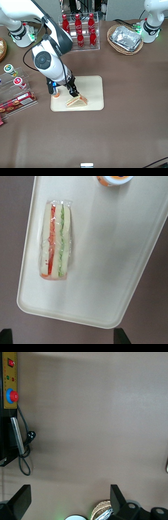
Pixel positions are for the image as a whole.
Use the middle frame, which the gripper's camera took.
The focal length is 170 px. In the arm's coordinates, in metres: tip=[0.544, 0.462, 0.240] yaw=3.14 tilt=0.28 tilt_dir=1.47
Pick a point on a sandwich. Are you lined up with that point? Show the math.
Sandwich: pixel (56, 239)
Going straight down, the gripper lands at: (73, 251)
Offset right in the image: about -0.028 m
Offset up in the image: about 0.042 m
Image right, in the arm's axes = (cos(yaw), sin(yaw)) = (cos(3.14), sin(3.14)) = (-1.000, 0.002)
Image up, in the arm's axes = (-sin(yaw), cos(yaw)) = (-0.002, -1.000)
Move = offset right * image right + offset up * image up = -0.028 * (-1.000, 0.002) + 0.042 * (-0.002, -1.000) = (0.028, -0.042) m
Target = tip + move = (0.544, 0.462) + (0.028, -0.042) = (0.572, 0.420) m
Length of the move = sqrt(0.028^2 + (-0.042)^2) = 0.050 m
Lined up (within 0.02 m)? 0.050 >= 0.02, so no
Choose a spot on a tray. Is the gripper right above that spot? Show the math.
Tray: pixel (109, 261)
Going straight down, the gripper lands at: (73, 251)
Offset right in the image: about 0.077 m
Offset up in the image: about -0.023 m
Image right, in the arm's axes = (cos(yaw), sin(yaw)) = (cos(3.14), sin(3.14)) = (-1.000, 0.002)
Image up, in the arm's axes = (-sin(yaw), cos(yaw)) = (-0.002, -1.000)
Move = offset right * image right + offset up * image up = 0.077 * (-1.000, 0.002) + (-0.023) * (-0.002, -1.000) = (-0.077, 0.023) m
Target = tip + move = (0.544, 0.462) + (-0.077, 0.023) = (0.467, 0.485) m
Length of the move = sqrt((-0.077)^2 + 0.023^2) = 0.080 m
Lined up (within 0.02 m)? 0.080 >= 0.02, so no
